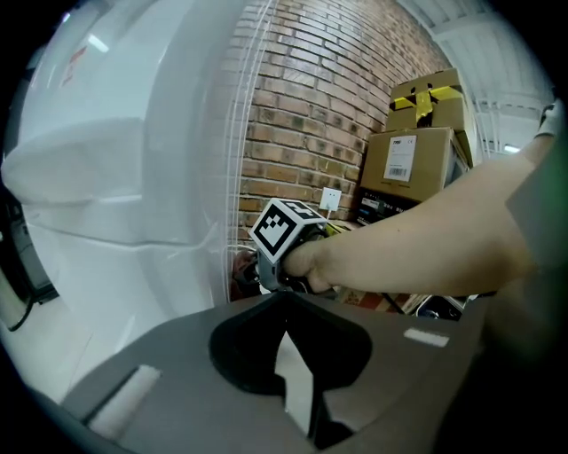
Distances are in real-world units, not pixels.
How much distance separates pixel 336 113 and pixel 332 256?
54.1 cm

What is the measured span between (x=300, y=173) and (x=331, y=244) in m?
0.377

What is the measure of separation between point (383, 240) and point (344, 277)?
6.0 cm

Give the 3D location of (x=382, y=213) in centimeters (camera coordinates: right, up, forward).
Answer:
(36.7, 4.6, 42.8)

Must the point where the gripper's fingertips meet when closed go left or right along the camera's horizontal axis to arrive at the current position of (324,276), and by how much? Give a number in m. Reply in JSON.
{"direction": "right", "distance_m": 0.044}

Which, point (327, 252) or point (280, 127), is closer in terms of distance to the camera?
point (327, 252)

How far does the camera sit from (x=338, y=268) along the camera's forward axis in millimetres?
145

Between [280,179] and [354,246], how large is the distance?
0.385 meters

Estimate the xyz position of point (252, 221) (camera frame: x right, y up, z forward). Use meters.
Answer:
(-0.113, 0.017, 0.503)

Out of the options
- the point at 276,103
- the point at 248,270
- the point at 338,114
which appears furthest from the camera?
the point at 338,114

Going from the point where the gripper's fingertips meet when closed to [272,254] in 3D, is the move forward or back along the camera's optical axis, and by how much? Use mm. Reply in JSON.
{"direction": "forward", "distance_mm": 60}

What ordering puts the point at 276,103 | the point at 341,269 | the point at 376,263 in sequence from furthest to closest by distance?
the point at 276,103 → the point at 341,269 → the point at 376,263

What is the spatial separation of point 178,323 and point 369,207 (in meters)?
0.614

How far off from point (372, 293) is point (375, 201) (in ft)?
1.179

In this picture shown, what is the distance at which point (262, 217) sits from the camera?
0.627 ft

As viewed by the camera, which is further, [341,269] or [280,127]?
[280,127]

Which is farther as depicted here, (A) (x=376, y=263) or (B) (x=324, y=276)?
(B) (x=324, y=276)

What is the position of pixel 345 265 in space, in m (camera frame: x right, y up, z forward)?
(0.071, -0.045, 0.140)

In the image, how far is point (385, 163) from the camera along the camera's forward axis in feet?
1.235

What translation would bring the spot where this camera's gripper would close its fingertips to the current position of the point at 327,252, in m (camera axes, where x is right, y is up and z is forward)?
(0.045, 0.022, 0.045)

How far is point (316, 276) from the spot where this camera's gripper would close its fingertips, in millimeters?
67

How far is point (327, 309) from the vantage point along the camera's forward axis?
0.232 ft

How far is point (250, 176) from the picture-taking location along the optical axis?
0.437 m

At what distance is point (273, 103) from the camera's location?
0.352m

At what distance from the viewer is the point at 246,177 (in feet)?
1.439

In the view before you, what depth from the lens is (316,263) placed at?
0.162m

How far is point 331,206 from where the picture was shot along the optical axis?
0.535 metres
